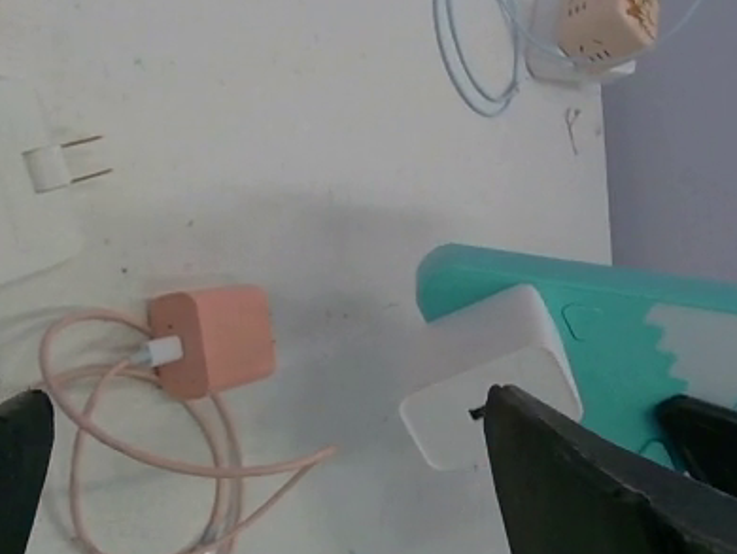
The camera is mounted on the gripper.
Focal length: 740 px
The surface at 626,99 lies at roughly 82.2 cm from the camera.
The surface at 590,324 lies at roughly 27.9 cm from the camera.
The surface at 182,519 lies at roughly 30.0 cm from the camera.
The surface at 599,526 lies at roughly 9.4 cm from the camera.
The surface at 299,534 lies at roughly 35.7 cm from the camera.
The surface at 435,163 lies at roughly 48.9 cm from the camera.
